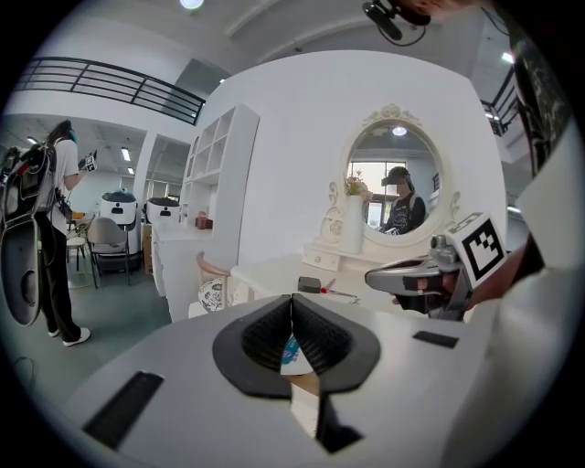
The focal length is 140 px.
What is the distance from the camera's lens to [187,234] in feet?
2.999

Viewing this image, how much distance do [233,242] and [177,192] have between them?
2.995 meters

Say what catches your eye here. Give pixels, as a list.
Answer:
- oval mirror (395, 182)

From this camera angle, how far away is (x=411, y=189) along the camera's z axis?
50.0 cm

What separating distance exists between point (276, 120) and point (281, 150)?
0.341 meters

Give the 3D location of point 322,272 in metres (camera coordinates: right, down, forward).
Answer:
(0.122, 0.165, 0.523)

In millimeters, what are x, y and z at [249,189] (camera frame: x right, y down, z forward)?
(-339, -342, 1085)

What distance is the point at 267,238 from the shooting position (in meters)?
0.961

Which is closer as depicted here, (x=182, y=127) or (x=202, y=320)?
(x=202, y=320)

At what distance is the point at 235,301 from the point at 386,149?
3.155 ft

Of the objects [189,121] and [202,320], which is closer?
[202,320]

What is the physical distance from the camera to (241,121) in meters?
0.935

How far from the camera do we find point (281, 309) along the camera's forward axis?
0.091m

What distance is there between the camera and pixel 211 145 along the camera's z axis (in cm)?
104.0

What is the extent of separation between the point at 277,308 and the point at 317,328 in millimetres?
30

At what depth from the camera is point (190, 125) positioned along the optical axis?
7.038 feet

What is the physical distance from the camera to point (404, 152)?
0.503m
